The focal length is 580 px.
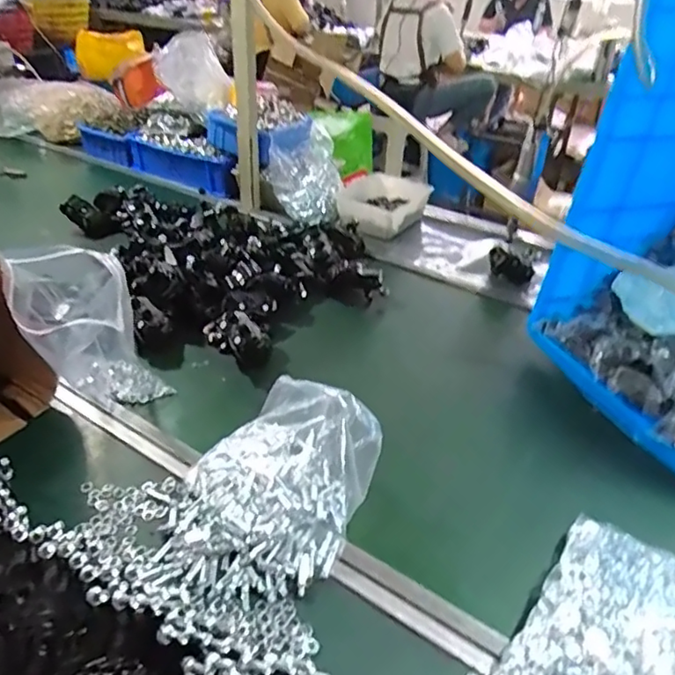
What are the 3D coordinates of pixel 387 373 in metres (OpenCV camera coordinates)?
(0.076, 0.054, 0.883)

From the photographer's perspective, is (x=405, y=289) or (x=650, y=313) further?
(x=405, y=289)

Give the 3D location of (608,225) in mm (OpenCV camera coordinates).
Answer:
(395, -163, 846)

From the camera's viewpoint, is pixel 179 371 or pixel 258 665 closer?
pixel 258 665

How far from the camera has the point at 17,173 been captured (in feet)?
4.838

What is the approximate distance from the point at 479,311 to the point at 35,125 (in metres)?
1.489

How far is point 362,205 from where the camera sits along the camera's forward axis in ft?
4.294

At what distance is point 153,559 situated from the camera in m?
0.589

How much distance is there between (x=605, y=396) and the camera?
80.9 centimetres

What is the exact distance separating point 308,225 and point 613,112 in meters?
0.602

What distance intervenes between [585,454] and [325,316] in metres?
0.457

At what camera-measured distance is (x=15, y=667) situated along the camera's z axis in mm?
489

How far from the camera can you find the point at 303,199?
1.292 metres

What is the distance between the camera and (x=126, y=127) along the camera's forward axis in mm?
1622

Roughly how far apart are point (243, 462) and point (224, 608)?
0.531ft

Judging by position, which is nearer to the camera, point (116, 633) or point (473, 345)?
point (116, 633)

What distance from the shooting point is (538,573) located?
59.9 cm

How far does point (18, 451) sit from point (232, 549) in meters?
0.323

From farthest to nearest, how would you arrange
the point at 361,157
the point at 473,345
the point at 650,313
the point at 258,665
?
the point at 361,157 > the point at 473,345 > the point at 650,313 > the point at 258,665

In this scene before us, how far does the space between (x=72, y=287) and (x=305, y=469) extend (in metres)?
0.348

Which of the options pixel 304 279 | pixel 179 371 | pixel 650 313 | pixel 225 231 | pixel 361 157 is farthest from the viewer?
pixel 361 157

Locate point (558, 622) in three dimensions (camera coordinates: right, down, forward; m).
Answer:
(0.196, 0.253, 0.519)

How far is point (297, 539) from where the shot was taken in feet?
1.973
